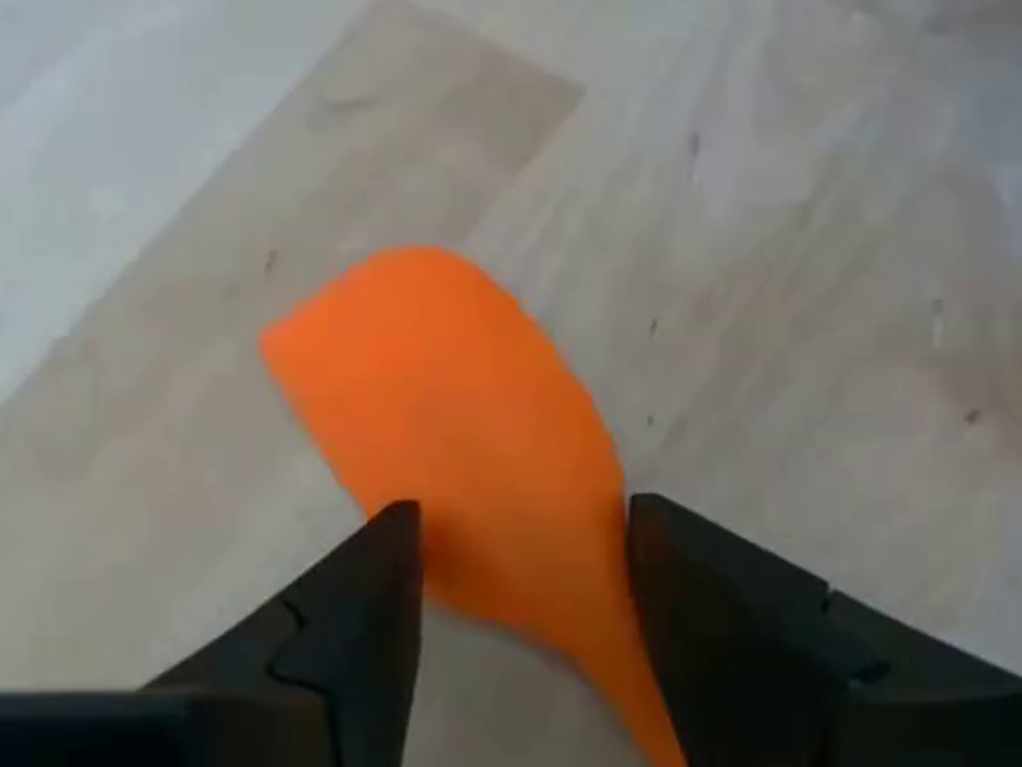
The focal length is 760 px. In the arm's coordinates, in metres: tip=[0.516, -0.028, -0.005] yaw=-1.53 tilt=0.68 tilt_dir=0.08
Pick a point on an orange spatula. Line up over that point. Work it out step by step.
Orange spatula: at (478, 468)
Going straight down, the gripper lands at: (518, 523)
Error right in the image ≈ -0.006 m
Error up in the image ≈ 0.007 m
Image right, in the arm's axes = (cos(yaw), sin(yaw)) = (cos(-1.53), sin(-1.53)) = (0.041, -0.999)
Image up, in the arm's axes = (-sin(yaw), cos(yaw)) = (0.999, 0.041)
Move = error right · image right + error up · image up = -0.006 · (0.041, -0.999) + 0.007 · (0.999, 0.041) = (0.007, 0.006) m
Goal = tip + move = (0.516, -0.028) + (0.007, 0.006) = (0.523, -0.022) m
Distance to move = √(0.007² + 0.006²) = 0.009 m
Already lined up (within 0.02 m)? 0.009 < 0.02, so yes
